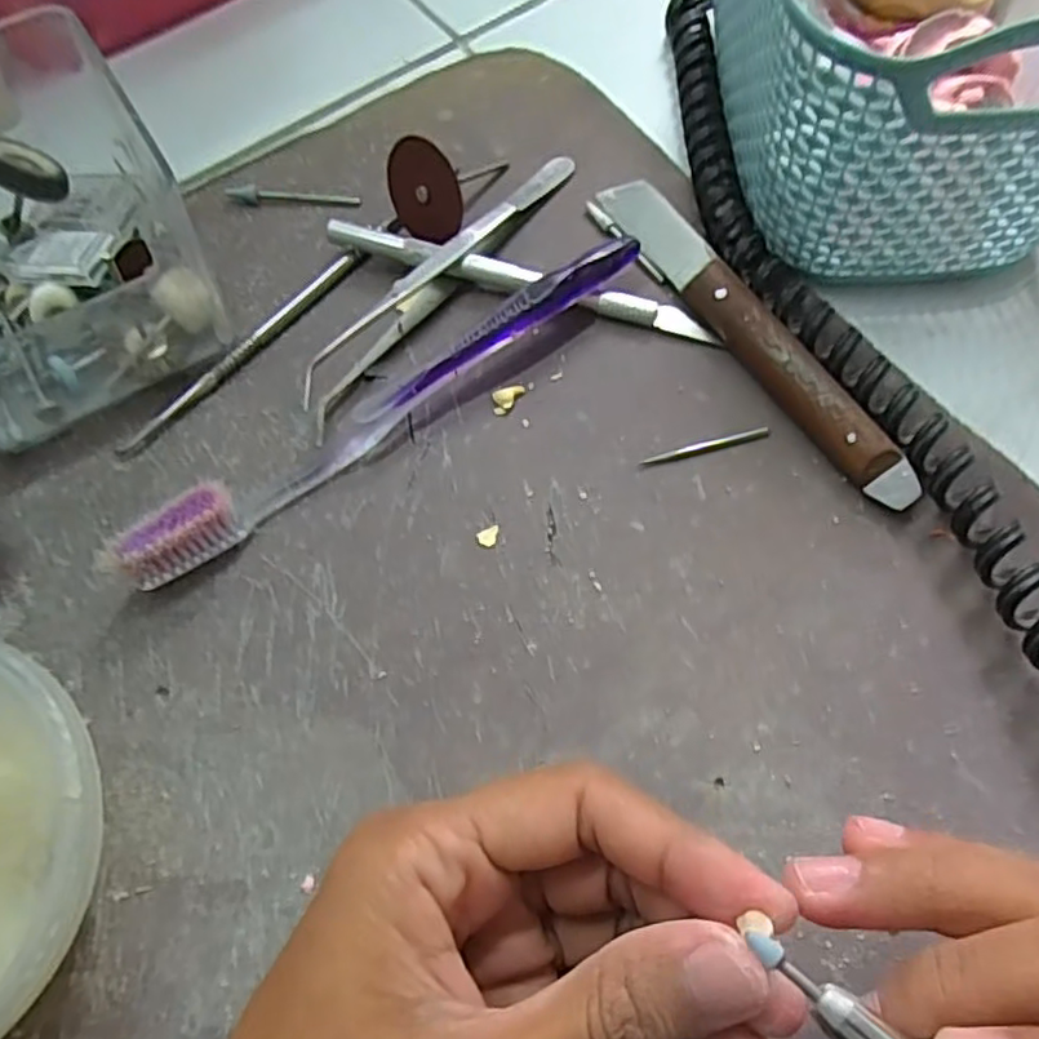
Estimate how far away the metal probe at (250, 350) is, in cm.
25.9
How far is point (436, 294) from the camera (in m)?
0.25
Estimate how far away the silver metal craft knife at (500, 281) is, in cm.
26.2
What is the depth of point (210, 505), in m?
0.23
